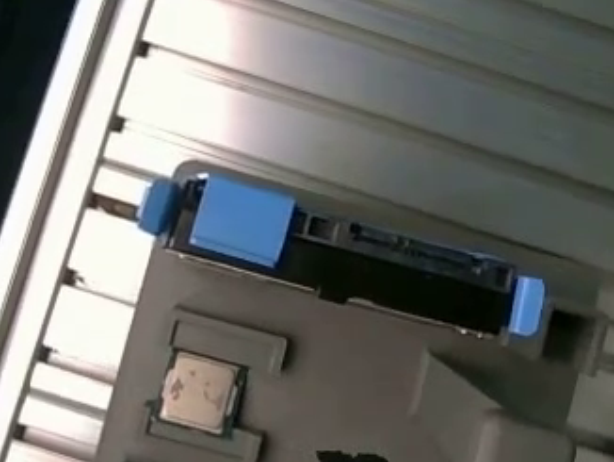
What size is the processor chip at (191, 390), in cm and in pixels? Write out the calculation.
Physical size ~ 3.5 cm
Edges: (165, 384), (236, 402)
Size in pixels = sqrt((236 - 165)**2 + (402 - 384)**2) = 73 px
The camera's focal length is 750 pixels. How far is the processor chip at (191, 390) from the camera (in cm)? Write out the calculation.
Distance = focal length * physical size / size in pixels = 750 * 3.5 / 73 = 36.0 cm
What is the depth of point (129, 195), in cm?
37.4
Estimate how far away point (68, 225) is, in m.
0.37
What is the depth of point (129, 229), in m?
0.37
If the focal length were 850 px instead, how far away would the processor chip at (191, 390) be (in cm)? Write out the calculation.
Distance = focal length * physical size / size in pixels = 850 * 3.5 / 73 = 40.8 cm
